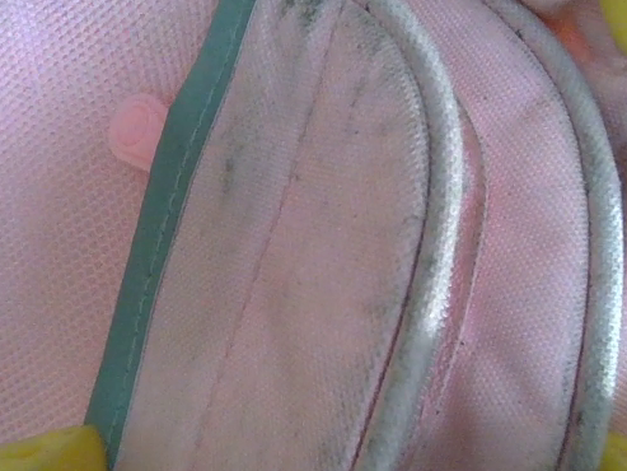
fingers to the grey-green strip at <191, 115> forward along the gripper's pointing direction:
40 millimetres
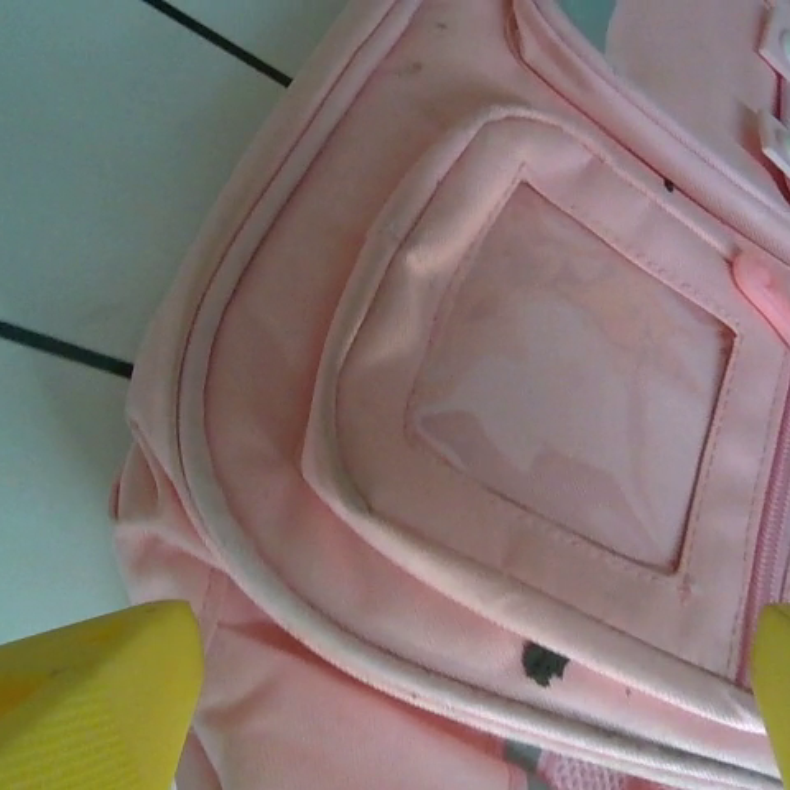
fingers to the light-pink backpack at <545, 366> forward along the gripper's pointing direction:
69 millimetres
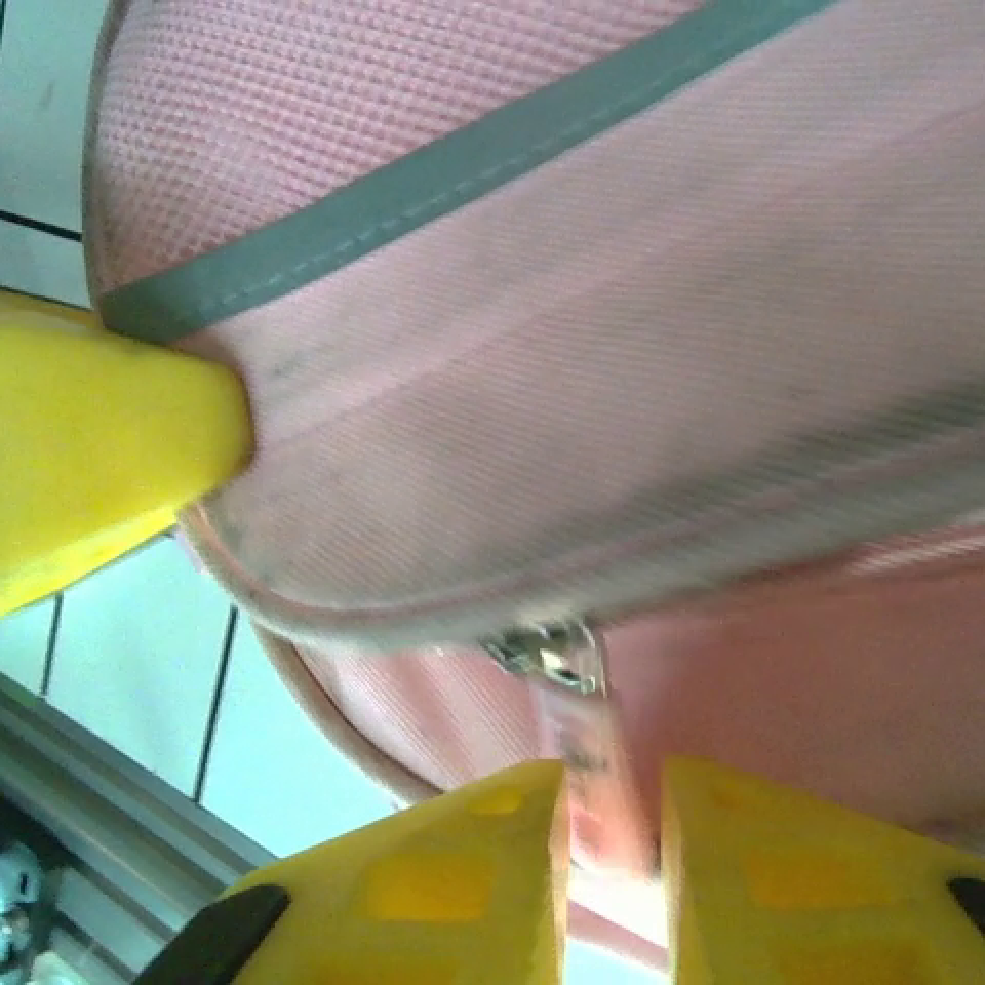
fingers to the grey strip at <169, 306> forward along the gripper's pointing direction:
51 millimetres
